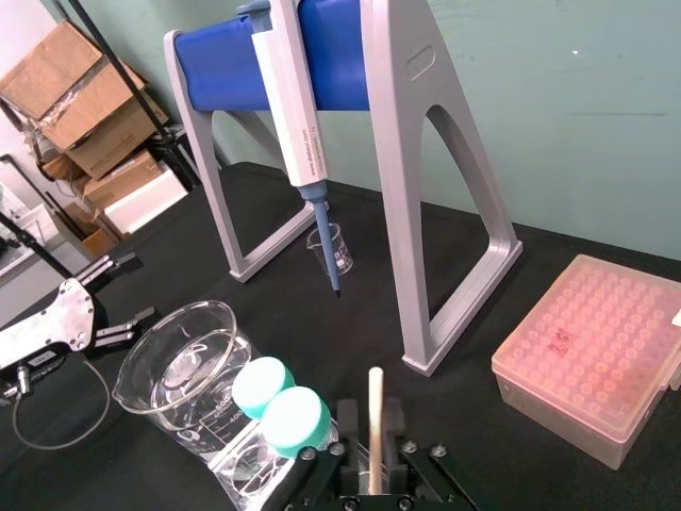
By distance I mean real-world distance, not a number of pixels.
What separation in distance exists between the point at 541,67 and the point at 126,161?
5.412 feet

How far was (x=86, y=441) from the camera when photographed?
423 mm

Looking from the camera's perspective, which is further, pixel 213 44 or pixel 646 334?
pixel 213 44

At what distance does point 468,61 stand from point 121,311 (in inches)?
25.63

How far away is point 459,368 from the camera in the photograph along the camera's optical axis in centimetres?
33.9

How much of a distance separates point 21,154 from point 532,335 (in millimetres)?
2721

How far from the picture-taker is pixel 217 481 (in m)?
0.336

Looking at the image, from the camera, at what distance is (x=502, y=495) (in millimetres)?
264

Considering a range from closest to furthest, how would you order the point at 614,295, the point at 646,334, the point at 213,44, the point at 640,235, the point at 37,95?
the point at 646,334 < the point at 614,295 < the point at 213,44 < the point at 640,235 < the point at 37,95

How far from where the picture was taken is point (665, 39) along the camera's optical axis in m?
0.475

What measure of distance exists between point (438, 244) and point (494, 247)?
7.5 cm

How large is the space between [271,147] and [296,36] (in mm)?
260

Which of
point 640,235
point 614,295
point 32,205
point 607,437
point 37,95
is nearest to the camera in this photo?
point 607,437

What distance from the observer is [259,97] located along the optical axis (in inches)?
13.47

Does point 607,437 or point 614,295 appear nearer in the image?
point 607,437

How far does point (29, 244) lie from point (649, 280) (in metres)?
1.238

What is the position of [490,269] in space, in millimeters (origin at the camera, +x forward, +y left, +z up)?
(384, -133, -7)

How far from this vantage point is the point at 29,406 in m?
0.500

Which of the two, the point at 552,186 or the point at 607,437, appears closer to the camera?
the point at 607,437

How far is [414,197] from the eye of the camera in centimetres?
27.1

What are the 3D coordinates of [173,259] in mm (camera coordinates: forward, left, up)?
(655, 267, 5)

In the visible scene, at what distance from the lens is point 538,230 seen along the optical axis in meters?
0.420

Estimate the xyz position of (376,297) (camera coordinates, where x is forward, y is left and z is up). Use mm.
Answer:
(434, -33, -36)
